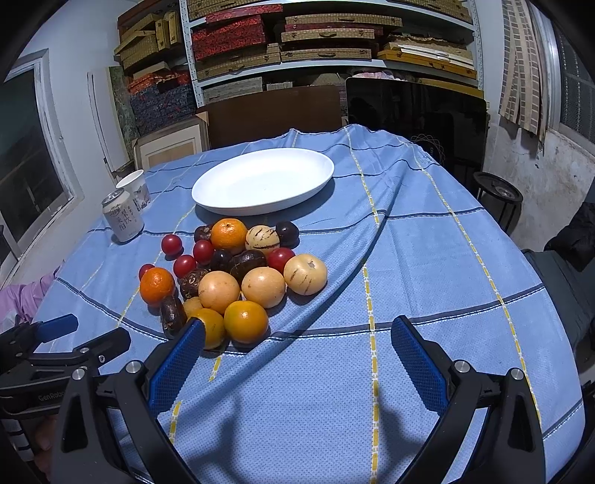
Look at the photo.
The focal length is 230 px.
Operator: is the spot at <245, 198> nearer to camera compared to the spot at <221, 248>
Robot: Nope.
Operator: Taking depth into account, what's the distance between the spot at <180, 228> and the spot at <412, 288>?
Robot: 13.7 in.
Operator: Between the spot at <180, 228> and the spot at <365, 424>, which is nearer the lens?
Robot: The spot at <365, 424>.
